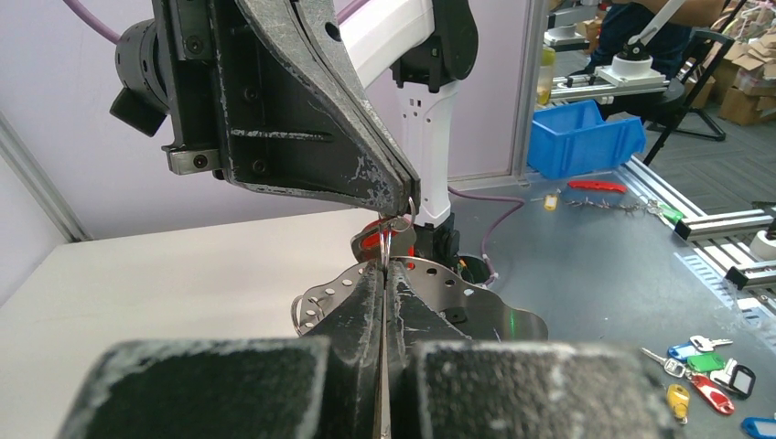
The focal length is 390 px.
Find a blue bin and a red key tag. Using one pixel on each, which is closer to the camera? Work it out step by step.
Blue bin: at (580, 145), depth ≈ 83.8 cm
Red key tag: at (709, 392), depth ≈ 47.6 cm
Comparison: 47.6 < 83.8
Closer: red key tag
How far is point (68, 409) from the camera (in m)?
0.54
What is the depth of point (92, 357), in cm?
60.5
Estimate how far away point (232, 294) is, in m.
0.69
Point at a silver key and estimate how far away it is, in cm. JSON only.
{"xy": [674, 368], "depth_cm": 50.4}
